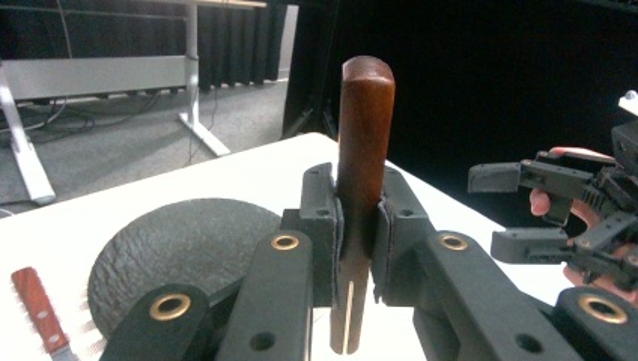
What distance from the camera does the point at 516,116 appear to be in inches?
39.33

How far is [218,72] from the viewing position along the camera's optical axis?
7.554ft

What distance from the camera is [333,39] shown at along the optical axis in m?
1.349

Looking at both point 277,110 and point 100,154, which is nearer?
point 100,154

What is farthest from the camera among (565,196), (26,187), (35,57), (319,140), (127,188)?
(35,57)

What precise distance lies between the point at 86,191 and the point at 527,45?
5.345 ft

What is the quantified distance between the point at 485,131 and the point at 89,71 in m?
1.612

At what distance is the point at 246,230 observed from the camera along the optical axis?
38.7 centimetres

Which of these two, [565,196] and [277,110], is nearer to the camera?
[565,196]

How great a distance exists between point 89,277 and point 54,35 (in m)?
1.676

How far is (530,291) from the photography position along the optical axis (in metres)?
0.410

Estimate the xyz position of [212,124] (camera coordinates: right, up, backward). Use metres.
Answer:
(-0.636, 0.342, -1.956)

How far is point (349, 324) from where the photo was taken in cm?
10.3

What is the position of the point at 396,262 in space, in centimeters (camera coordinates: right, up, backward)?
(1.9, -2.0, -8.0)

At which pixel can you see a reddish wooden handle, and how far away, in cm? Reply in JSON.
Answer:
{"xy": [363, 158], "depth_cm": 8.1}

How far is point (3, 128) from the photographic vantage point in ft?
5.080

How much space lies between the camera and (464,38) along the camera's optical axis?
1.050m

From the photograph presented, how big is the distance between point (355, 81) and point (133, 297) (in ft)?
1.007
